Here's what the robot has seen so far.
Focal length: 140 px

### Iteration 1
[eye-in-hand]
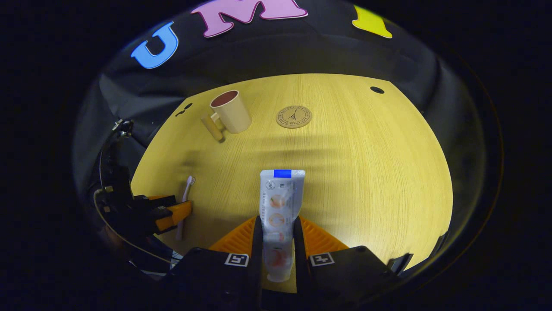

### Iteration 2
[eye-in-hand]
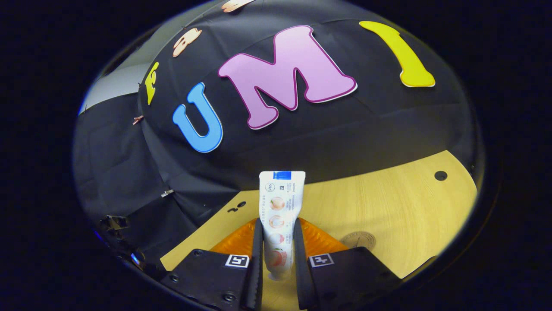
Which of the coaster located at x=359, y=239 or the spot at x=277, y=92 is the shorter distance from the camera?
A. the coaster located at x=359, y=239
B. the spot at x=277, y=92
A
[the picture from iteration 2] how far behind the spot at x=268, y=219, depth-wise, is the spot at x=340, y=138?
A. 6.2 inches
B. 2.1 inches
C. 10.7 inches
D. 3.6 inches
C
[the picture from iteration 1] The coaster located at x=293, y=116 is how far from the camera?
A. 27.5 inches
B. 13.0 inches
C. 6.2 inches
B
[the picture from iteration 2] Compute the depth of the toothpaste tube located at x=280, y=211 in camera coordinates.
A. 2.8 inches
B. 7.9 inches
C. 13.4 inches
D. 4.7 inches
D
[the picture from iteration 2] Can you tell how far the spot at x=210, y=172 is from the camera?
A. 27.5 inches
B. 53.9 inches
A
